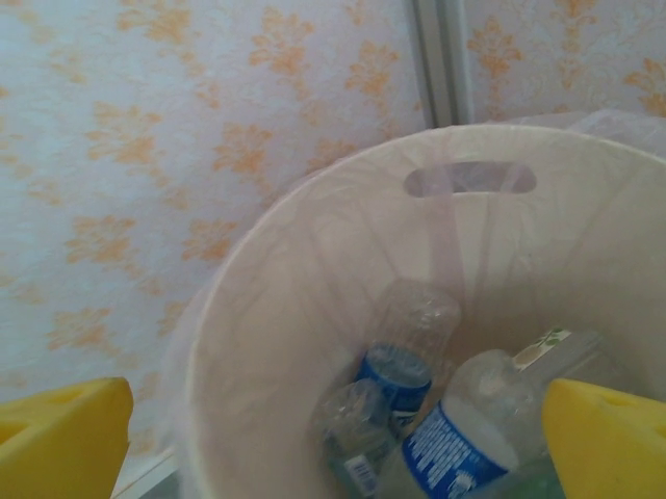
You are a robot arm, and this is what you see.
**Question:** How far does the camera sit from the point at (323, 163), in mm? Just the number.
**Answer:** 413

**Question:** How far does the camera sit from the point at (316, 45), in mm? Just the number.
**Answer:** 345

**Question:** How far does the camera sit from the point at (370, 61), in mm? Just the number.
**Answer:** 378

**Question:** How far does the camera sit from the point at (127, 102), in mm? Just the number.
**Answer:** 296

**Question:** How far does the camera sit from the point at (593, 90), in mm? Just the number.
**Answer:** 296

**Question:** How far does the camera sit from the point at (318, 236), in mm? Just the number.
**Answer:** 297

